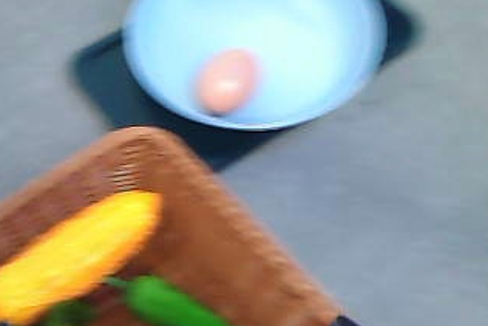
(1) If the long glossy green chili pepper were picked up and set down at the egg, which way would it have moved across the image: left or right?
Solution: right
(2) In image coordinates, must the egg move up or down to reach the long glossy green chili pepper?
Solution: down
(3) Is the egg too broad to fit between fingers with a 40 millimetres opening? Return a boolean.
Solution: true
